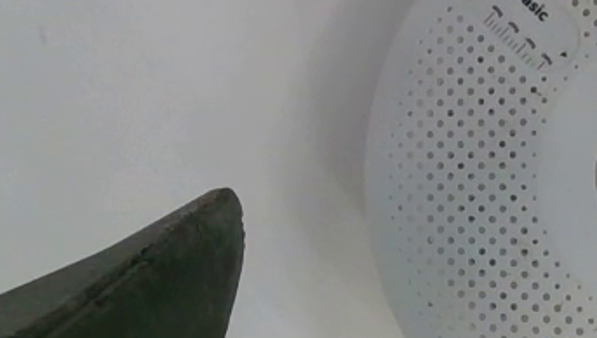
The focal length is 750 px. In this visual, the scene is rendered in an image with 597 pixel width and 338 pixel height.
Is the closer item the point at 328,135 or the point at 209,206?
the point at 209,206

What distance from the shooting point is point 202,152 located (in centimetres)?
34.6

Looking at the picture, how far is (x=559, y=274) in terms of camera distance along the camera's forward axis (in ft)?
0.69

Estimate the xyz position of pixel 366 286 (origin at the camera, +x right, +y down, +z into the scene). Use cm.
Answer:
(2.8, 4.8, 31.2)

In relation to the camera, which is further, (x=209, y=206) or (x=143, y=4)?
(x=143, y=4)

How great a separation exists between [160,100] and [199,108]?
0.02m

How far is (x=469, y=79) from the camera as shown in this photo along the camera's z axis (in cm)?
22.4

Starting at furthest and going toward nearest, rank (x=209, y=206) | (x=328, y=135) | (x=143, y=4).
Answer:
1. (x=143, y=4)
2. (x=328, y=135)
3. (x=209, y=206)

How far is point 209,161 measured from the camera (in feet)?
1.13

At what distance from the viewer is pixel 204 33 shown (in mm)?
346

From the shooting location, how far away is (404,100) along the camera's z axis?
234mm

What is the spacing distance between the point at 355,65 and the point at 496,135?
105 mm

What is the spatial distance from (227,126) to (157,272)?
227 millimetres

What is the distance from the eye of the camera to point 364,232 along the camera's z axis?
0.31 meters

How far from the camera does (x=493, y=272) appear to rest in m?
0.22

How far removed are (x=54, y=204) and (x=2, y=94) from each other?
0.199 ft

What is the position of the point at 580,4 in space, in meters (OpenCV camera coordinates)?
(0.082, -0.049, 0.208)

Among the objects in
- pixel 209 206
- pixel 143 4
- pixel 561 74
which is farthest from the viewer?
pixel 143 4

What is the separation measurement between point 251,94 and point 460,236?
0.14 meters

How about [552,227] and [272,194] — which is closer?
[552,227]

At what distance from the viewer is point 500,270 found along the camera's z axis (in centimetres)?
22.0

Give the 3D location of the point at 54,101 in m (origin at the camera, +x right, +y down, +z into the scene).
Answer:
(-0.110, -0.032, 0.381)

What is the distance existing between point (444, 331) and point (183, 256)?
4.93 inches
